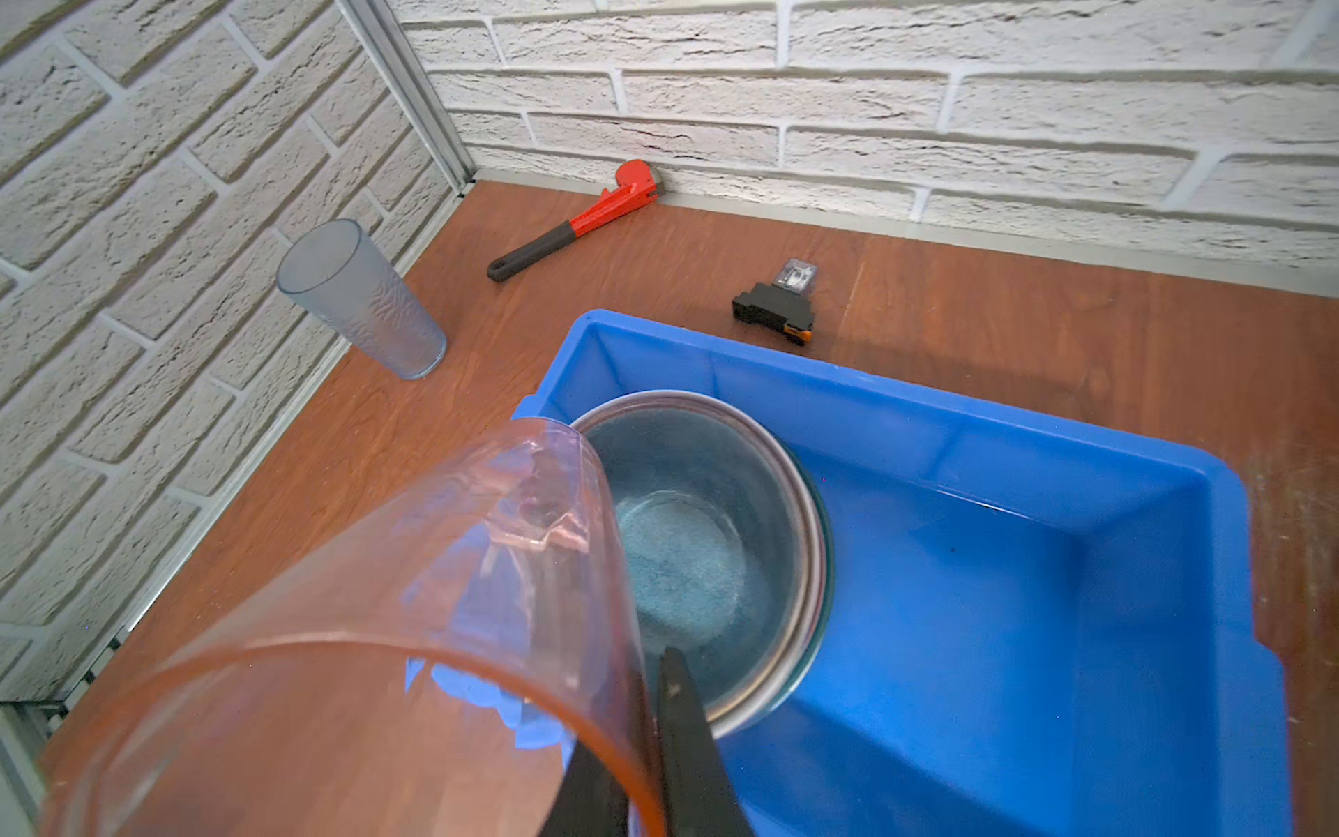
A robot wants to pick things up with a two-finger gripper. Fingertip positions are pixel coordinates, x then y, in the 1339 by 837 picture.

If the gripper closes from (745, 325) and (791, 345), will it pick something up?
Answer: No

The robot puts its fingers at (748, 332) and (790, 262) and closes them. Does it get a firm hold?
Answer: Yes

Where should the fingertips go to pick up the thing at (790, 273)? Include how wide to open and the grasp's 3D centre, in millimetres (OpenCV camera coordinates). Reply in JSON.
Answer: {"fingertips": [[723, 305], [821, 301]], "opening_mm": 87, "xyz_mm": [119, -91, 434]}

